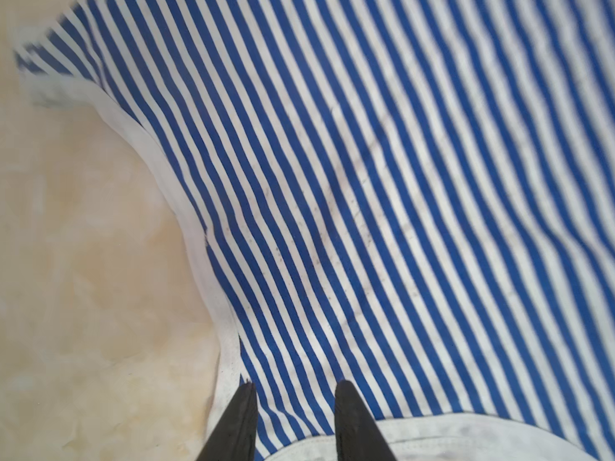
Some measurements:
Robot self-check: advance 20 cm in gripper direction; still short of the striped cloth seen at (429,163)? (yes/no)
No
how much left or right till im lined up with the striped cloth
I need it in centimeters.
Compared with the fingertips, the striped cloth sits off to the side by 6.6 cm to the right.
State the up/down offset of the pale armhole edging from the gripper's pointing line in the gripper's frame. I need it in centimeters.
The gripper's vertical error to the pale armhole edging, expressed in its own frame, is 5.9 cm down.
gripper to the pale armhole edging: go left or go right?
To reach the pale armhole edging, the hand has to go right.
